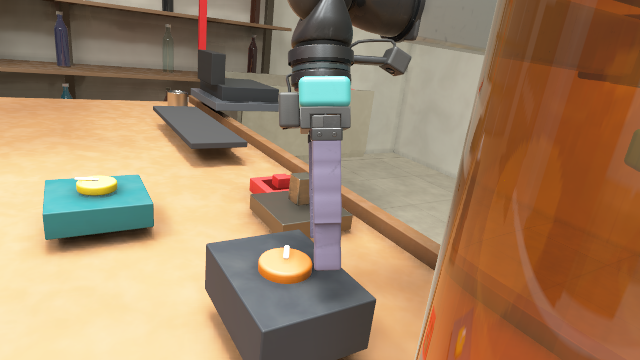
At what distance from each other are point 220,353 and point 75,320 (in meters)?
0.17

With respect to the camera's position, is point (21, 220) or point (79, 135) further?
point (79, 135)

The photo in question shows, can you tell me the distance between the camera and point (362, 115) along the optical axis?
2376 millimetres

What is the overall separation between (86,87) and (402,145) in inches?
129.04

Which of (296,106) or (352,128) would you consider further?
(352,128)

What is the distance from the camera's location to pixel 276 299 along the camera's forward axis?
14.73 inches

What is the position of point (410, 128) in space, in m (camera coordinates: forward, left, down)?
(4.651, -1.032, -0.587)

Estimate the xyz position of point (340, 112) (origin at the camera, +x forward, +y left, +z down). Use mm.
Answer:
(373, -19, -62)

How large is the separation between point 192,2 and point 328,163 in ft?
9.47

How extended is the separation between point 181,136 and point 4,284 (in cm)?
58.6

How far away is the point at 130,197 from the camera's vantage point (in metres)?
0.63

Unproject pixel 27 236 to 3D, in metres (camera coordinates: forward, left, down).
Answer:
(0.600, 0.430, 0.083)

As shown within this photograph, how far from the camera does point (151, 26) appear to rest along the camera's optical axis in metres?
2.74

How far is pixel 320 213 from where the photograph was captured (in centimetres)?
36.3

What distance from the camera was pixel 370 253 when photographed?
670 mm

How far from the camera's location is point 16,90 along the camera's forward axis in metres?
2.48

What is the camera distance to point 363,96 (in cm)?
233.5

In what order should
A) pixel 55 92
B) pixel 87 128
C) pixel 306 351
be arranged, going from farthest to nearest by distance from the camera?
1. pixel 55 92
2. pixel 87 128
3. pixel 306 351

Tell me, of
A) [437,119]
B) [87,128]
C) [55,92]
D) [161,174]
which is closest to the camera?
[161,174]

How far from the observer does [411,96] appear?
4601 millimetres

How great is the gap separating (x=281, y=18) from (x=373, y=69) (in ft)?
3.91

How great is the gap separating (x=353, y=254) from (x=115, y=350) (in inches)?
14.31

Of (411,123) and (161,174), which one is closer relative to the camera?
(161,174)
